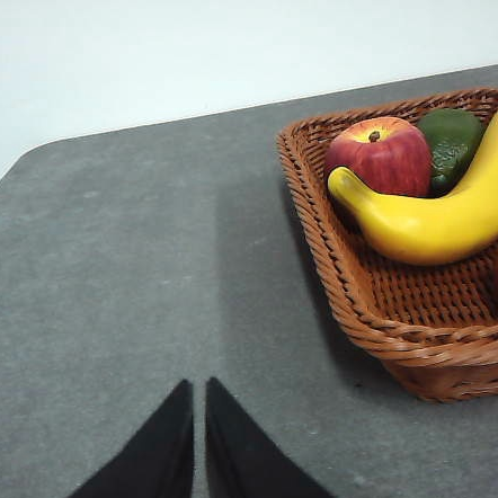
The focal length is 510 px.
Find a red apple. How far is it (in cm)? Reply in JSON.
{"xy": [385, 151], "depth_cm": 32.4}
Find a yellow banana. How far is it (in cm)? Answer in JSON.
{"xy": [410, 230], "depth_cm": 28.8}
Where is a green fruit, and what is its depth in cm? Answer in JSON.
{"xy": [453, 132], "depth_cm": 35.9}
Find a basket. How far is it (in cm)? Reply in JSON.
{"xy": [478, 349], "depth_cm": 19.4}
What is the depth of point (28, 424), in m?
0.28
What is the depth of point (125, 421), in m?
0.27
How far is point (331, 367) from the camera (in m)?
0.28
